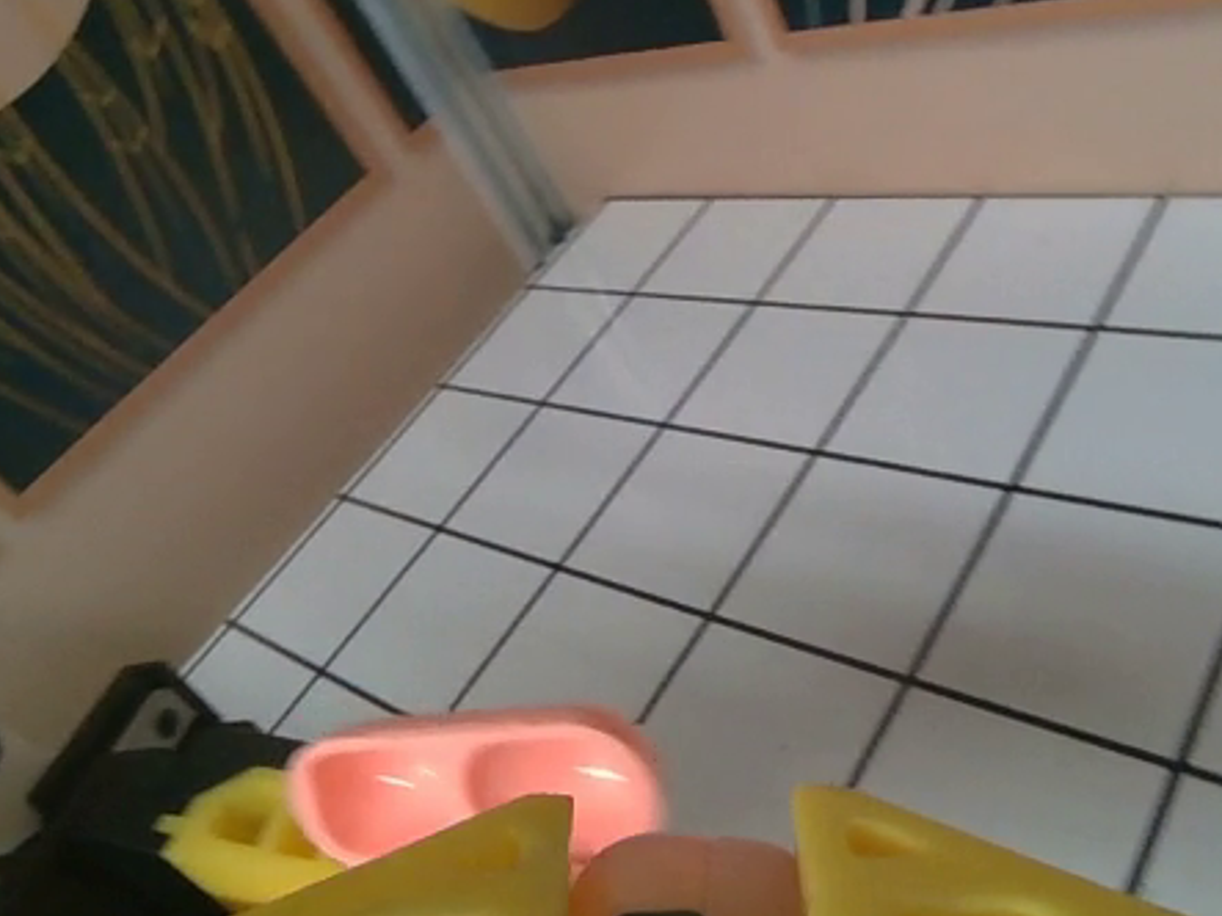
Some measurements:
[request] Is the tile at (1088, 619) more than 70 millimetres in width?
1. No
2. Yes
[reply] 2. Yes
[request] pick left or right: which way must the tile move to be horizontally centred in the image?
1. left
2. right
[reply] 1. left
